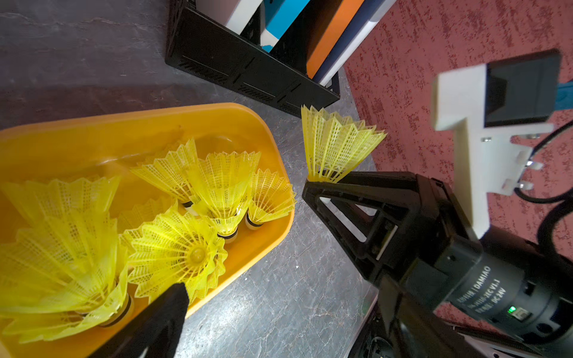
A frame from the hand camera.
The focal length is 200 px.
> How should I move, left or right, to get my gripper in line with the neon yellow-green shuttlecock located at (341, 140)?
Right.
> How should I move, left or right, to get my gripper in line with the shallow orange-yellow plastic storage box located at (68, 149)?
Left.
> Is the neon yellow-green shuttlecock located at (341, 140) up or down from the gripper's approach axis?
Up.
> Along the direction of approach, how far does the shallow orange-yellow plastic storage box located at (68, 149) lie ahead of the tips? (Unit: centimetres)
8.7cm.
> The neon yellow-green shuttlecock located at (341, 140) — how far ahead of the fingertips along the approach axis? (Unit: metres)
0.077m.
